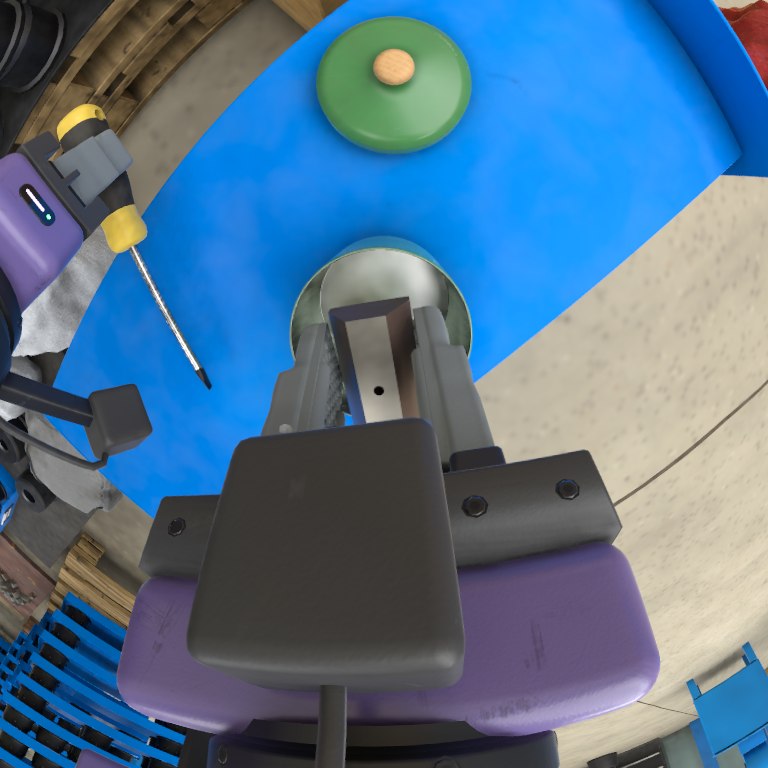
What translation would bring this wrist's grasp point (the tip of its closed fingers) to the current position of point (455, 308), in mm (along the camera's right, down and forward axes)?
(44, -27, 63)

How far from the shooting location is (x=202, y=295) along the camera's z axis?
0.25 m

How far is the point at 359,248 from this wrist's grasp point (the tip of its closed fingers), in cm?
4.6

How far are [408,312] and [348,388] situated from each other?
0.128 feet

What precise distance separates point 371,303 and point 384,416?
44 mm

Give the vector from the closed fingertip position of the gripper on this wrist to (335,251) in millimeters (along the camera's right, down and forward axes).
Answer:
(-27, -68, 83)

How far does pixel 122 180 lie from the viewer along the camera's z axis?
7.08 inches

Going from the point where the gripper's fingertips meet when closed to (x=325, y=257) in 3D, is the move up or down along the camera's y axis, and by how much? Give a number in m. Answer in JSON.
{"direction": "up", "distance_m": 0.065}

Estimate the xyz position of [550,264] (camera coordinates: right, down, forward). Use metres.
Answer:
(0.111, -0.080, 0.239)

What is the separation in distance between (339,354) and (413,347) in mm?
29

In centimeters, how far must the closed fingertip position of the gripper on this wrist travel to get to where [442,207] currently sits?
12.3

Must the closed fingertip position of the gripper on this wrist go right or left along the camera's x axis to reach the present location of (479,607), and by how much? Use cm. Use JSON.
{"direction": "right", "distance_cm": 1.8}

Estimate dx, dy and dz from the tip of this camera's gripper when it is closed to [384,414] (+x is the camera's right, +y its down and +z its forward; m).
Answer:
(0.004, 0.027, -0.009)

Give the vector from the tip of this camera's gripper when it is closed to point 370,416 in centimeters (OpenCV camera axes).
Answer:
(-0.2, 2.8, -0.8)

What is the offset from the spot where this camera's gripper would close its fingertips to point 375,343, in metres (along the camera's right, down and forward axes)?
(0.000, 0.002, -0.021)

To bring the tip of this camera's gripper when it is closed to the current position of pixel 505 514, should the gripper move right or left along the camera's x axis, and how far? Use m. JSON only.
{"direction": "right", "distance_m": 0.025}

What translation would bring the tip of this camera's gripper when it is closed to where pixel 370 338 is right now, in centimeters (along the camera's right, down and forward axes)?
(-0.1, 0.0, -2.2)

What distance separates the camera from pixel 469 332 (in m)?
0.18

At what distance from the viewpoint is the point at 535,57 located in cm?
17.8

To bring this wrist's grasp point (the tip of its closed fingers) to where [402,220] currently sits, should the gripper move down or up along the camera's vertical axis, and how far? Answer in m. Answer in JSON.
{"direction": "up", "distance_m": 0.086}
